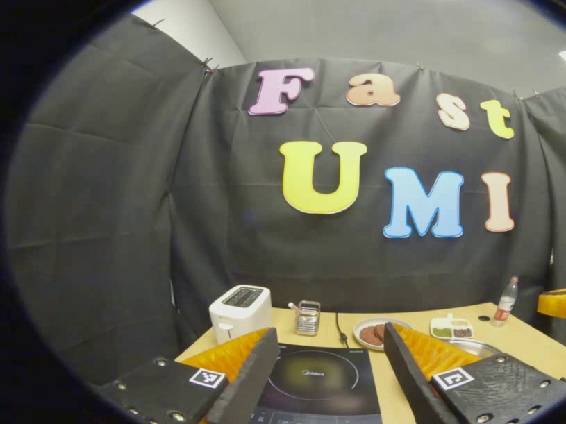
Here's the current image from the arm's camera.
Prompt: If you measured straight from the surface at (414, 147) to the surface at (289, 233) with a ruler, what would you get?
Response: 71.2 cm

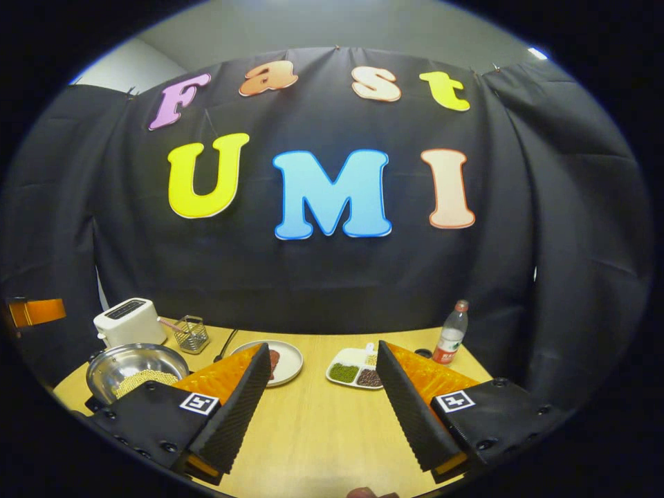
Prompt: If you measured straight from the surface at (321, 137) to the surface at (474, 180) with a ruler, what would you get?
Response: 54.7 cm

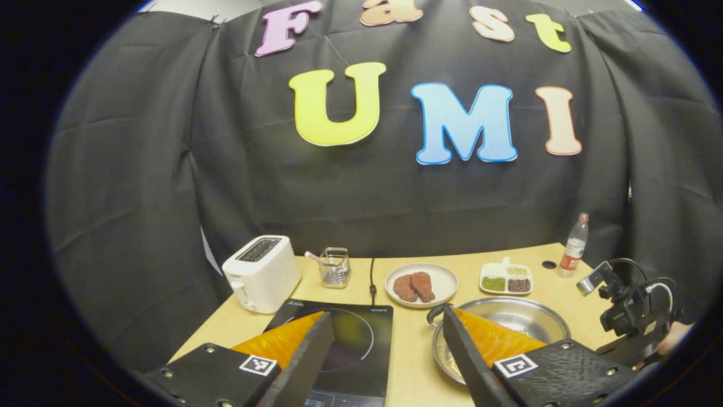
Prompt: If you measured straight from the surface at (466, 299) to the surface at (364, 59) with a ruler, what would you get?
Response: 97.5 cm

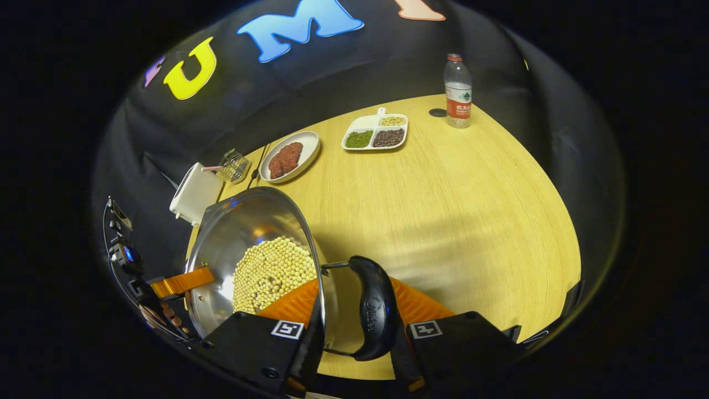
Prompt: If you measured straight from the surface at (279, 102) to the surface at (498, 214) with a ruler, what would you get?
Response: 72.6 cm

